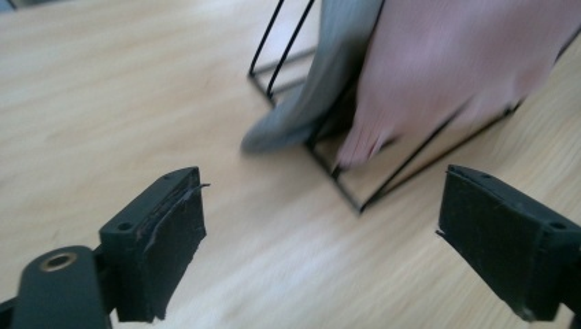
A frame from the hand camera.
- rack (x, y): [384, 185]
